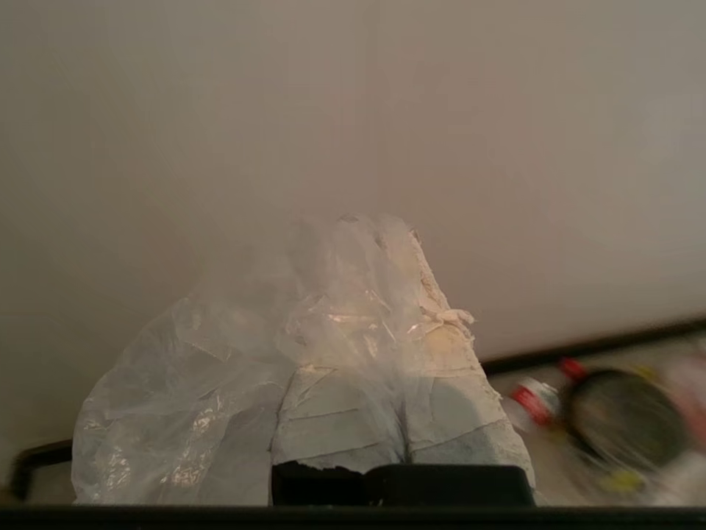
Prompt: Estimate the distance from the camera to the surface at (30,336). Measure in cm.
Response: 64.1cm

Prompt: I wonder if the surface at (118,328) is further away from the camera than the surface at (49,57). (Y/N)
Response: Y

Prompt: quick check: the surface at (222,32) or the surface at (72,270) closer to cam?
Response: The surface at (222,32)

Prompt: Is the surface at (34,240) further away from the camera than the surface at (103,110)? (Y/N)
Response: Y

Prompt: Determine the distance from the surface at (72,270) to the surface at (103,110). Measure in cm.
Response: 23.6cm

